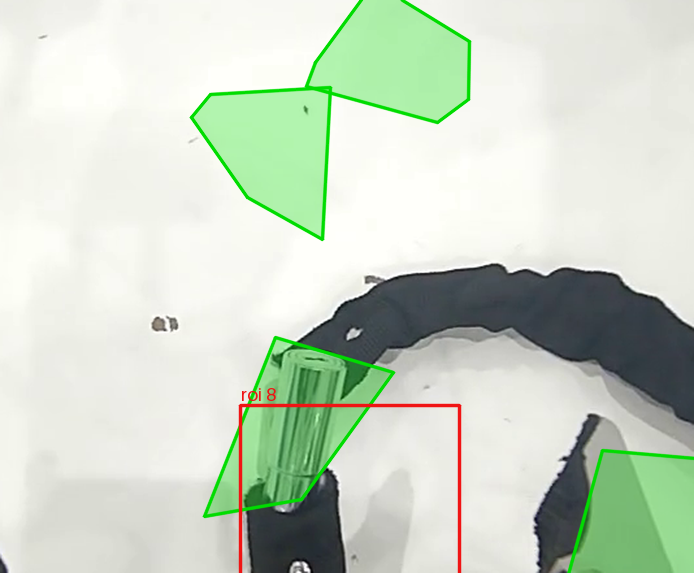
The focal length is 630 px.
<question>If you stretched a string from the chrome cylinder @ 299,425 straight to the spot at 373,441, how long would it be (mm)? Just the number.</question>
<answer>47</answer>
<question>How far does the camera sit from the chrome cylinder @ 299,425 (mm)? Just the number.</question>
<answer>176</answer>
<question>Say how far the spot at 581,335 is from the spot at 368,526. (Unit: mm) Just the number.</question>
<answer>101</answer>
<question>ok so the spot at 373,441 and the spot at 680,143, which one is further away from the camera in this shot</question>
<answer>spot at 680,143</answer>
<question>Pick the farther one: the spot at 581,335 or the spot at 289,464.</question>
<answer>spot at 581,335</answer>
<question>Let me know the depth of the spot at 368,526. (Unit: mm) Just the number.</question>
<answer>203</answer>
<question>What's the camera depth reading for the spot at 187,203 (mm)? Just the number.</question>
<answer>235</answer>
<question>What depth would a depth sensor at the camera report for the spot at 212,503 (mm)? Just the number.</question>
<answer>195</answer>
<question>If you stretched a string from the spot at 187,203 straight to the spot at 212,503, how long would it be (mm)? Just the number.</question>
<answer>111</answer>
